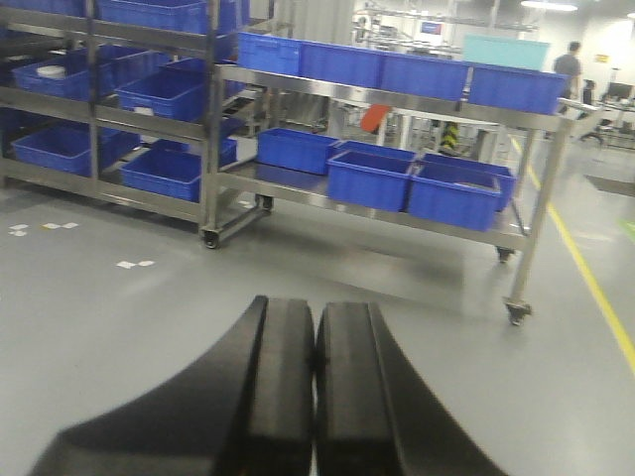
How far does the camera sit from the point at (525, 116) in m? Round it. Leave out the unit. Answer: 1.8
From the camera, how far is the point at (460, 392) in m? Round it. Leave out the unit. Answer: 1.6
Need the farther of the point at (32, 138) and the point at (212, 296) from the camera. Answer: point at (32, 138)
The point at (544, 347) is how far from the camera in m? Round it. Leave out the unit. Answer: 1.9
Give the depth of the point at (228, 250) relative to the camera. Answer in m. Round it. Leave out the unit. Answer: 2.4
